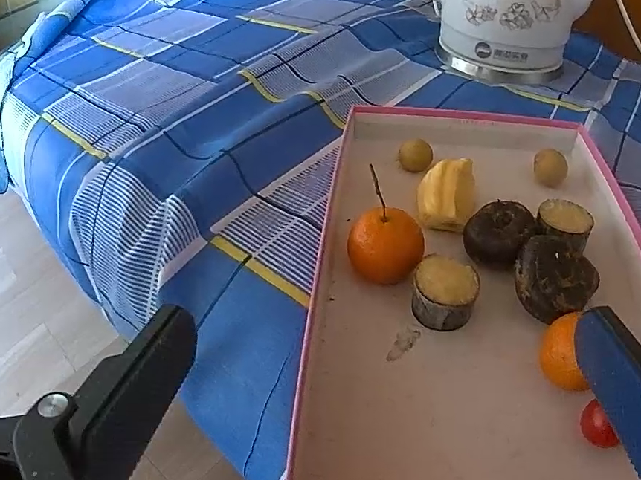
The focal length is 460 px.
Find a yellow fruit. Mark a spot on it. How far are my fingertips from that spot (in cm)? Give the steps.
Where the fingertips would meet: at (383, 292), depth: about 13.1 cm
Yellow fruit: at (448, 186), depth: about 27.7 cm
Ahead = object depth - fingertip depth = 27.7 - 13.1 = 14.6 cm
Right of the fingertips: about 3.9 cm
Down from the fingertips: about -2.6 cm
Distance = sqrt(ahead^2 + right^2 + down^2) = sqrt(14.6^2 + 3.9^2 + (-2.6)^2) = 15.3 cm
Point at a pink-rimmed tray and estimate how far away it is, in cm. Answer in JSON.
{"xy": [435, 455], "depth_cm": 16.9}
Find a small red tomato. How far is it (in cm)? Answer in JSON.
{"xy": [596, 428], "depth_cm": 16.0}
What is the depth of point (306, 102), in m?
0.374
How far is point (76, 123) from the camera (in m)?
0.373
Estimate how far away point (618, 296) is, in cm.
23.9
